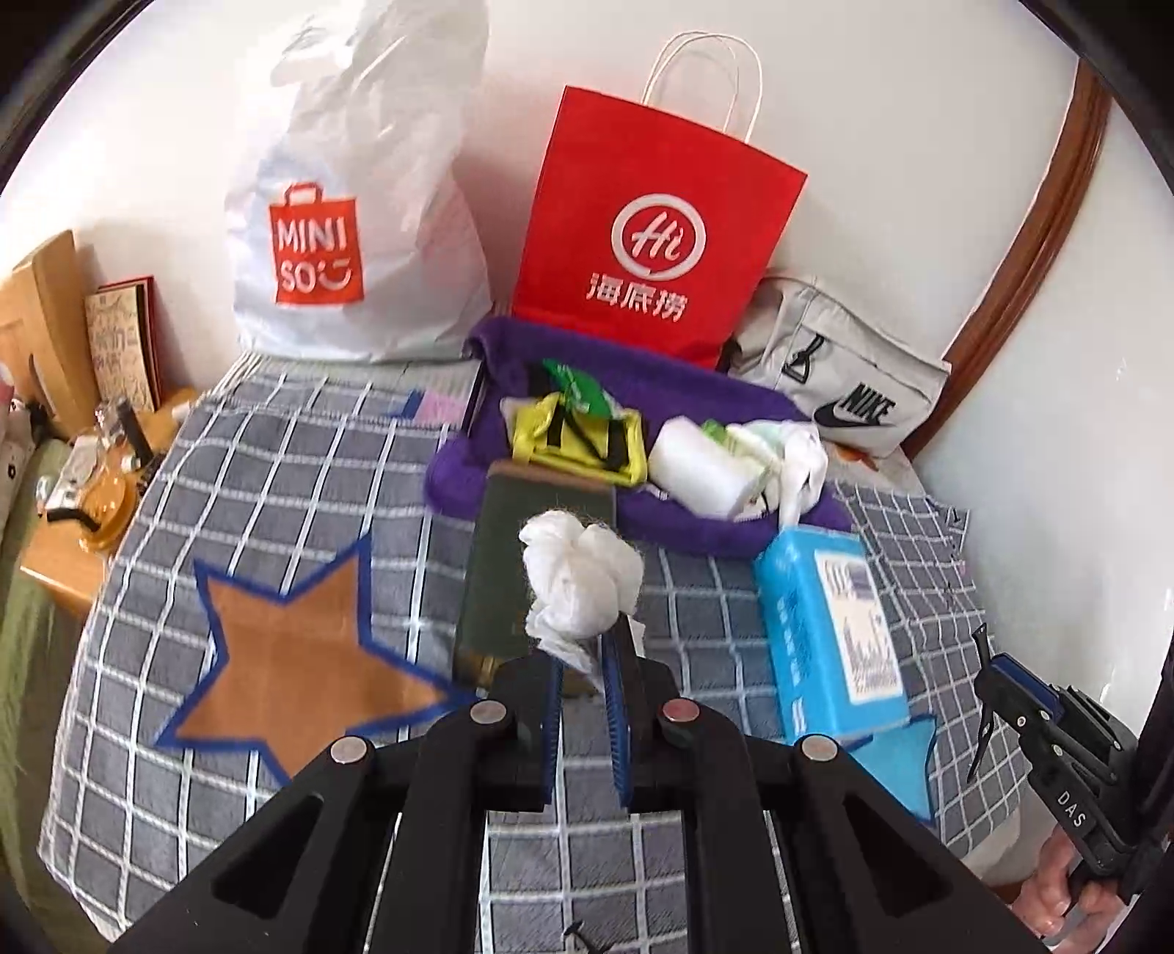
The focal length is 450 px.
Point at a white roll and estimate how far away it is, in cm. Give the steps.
Location: (711, 481)
Opposite edges: (655, 444), (748, 501)
Size in the image = sqrt((748 - 655)**2 + (501 - 444)**2) = 109 px
Real size ~ 8.5 cm
Depth = focal length * real size / size in the image = 450 * 8.5 / 109 = 35.1 cm
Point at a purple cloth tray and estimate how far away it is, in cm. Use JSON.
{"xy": [662, 389], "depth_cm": 45.1}
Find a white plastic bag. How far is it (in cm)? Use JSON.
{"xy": [352, 236], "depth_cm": 24.4}
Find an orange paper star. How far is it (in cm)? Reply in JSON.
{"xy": [299, 677], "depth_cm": 20.5}
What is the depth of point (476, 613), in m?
0.203
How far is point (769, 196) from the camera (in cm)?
30.5
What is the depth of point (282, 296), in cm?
27.9
